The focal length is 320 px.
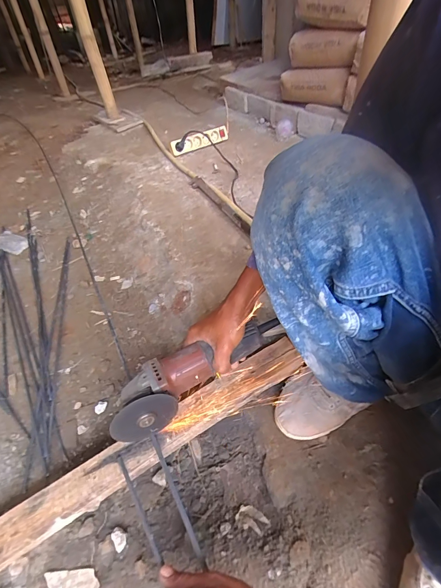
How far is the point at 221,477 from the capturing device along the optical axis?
519mm

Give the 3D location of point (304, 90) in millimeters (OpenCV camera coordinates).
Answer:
(336, -813, 1271)

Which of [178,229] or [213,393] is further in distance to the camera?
[178,229]

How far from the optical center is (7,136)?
1.81 metres

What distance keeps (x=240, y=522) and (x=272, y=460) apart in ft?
0.33

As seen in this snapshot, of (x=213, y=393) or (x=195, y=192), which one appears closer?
(x=213, y=393)

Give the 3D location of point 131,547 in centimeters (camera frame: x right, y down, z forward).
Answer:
(-13.3, 38.1, 47.8)

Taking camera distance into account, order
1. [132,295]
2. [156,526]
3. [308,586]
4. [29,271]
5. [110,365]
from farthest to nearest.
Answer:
[29,271] → [132,295] → [110,365] → [156,526] → [308,586]

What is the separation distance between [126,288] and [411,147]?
754 millimetres

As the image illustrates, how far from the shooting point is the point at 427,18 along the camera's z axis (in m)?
0.21

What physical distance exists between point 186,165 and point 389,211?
3.750 feet

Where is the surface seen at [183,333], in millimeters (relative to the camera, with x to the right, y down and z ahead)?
(-83, 87, 711)

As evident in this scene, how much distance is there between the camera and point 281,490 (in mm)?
484

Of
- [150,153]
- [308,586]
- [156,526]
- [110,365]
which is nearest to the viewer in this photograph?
[308,586]

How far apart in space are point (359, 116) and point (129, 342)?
643 mm

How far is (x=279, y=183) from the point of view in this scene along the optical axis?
25.5 centimetres

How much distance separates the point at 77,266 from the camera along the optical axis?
977 millimetres

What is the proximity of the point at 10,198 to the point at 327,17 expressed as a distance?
138.3cm

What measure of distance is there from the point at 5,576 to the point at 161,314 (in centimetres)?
51.6

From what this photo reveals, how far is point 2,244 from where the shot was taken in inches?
42.01

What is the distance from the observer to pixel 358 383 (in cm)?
45.8

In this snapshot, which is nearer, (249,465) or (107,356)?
(249,465)

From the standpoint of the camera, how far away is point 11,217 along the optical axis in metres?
1.22
